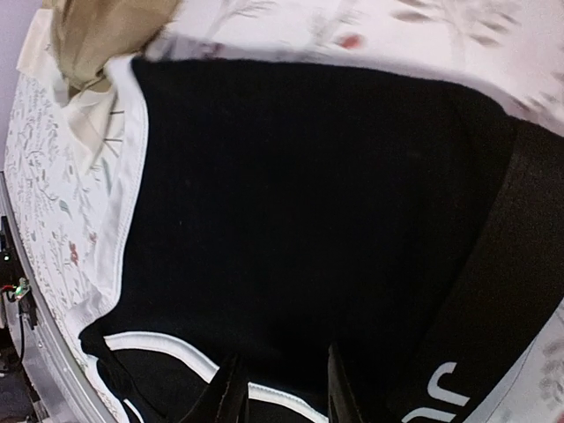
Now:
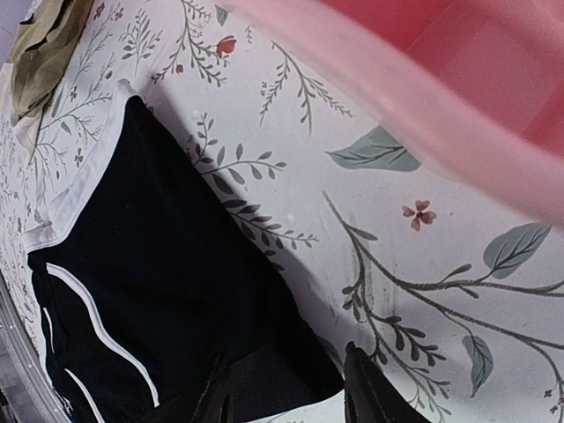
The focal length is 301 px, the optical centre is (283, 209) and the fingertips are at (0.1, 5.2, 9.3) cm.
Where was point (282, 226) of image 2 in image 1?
out of view
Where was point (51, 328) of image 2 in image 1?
[141, 422]
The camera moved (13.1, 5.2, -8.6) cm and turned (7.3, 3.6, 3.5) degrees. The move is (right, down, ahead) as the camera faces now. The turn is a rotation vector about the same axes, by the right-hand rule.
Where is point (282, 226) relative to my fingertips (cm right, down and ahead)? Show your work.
In image 1: out of view, so can't triangulate
Depth by eye: about 11.8 cm
Right of the camera = (x - centre x) * depth / focal length = (282 - 283) * 11.8 / 301 = 0.0 cm
Down from the camera = (y - centre y) * depth / focal length = (226 - 209) * 11.8 / 301 = 0.7 cm
From the fingertips = (right, down, depth) - fingertips = (0.0, 0.7, 11.8) - (0.1, 5.2, 9.3) = (-0.1, -4.5, 2.5) cm
Would the fingertips close on that exact spot? no
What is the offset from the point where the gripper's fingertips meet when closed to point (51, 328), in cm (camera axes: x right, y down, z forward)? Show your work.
In image 1: (141, 422)
Lens distortion: too large to triangulate
Depth by eye: about 20.9 cm
Right of the camera: about -21.8 cm
Down from the camera: about 11.1 cm
From the fingertips = (right, down, depth) - fingertips = (-21.8, 11.1, 20.9) - (0.1, 5.2, 9.3) = (-21.9, 5.9, 11.6) cm
Would the fingertips close on that exact spot? no
